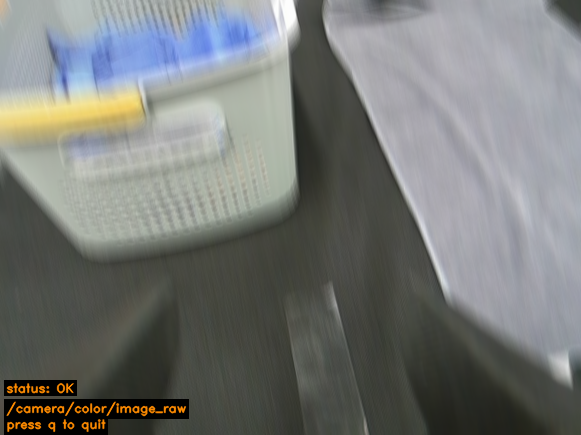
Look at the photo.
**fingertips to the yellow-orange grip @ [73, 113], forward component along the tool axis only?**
19.4 centimetres

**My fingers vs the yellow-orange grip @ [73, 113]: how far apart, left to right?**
left 13.7 centimetres

